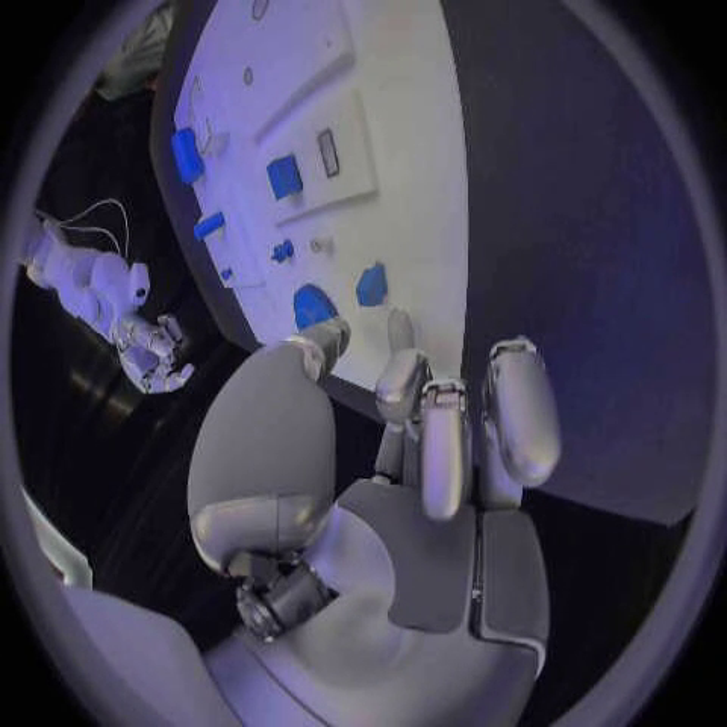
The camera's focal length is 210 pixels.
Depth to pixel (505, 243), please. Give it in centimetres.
Roughly 9.3 centimetres from the viewpoint.
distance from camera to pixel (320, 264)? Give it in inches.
Pixel (320, 264) sits about 7.0 inches away.
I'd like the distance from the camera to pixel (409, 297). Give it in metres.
Its depth is about 0.152 metres.
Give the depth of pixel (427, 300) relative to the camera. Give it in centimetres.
It's 14.5 centimetres away.
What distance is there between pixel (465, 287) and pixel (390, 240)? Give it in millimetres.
Just about 57 millimetres.
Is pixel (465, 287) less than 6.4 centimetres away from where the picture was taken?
no
